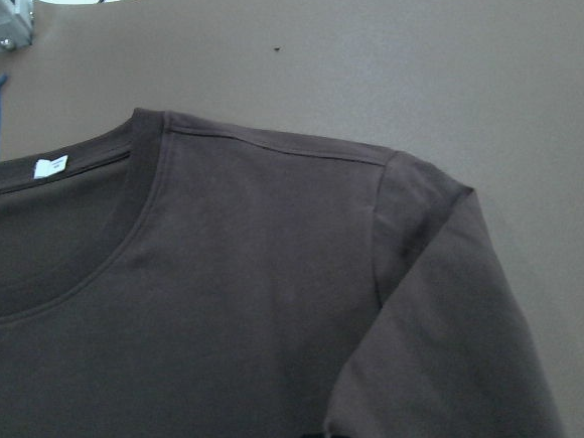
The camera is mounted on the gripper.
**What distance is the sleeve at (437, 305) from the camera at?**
Depth: 216 millimeters.

